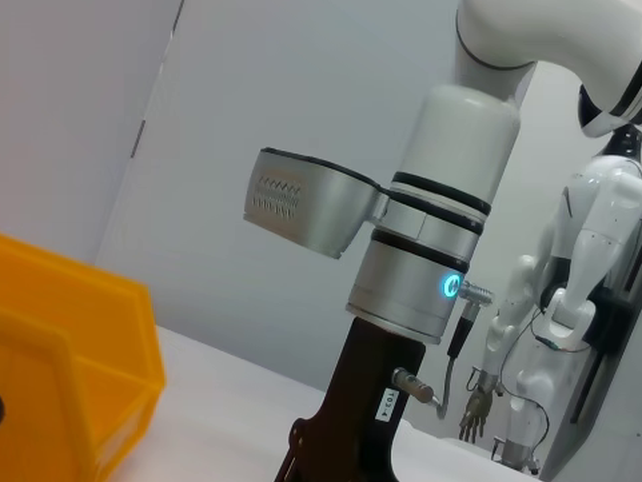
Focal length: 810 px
By my estimate, the surface at <98, 7> is 72.4 cm from the camera.
From where the picture was taken, the surface at <418, 63> is about 91.0 cm away.
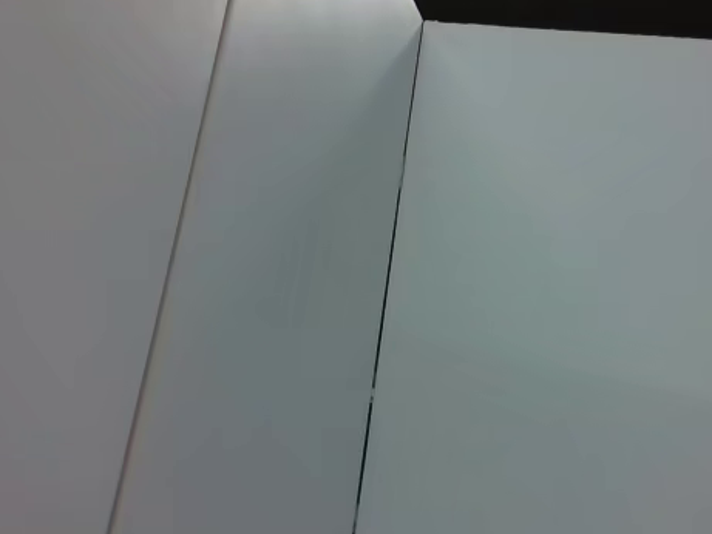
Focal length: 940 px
By my estimate, the surface at <108, 77> is 62.6 cm from the camera.
From where the picture was taken, the surface at <152, 243> is about 66.2 cm away.
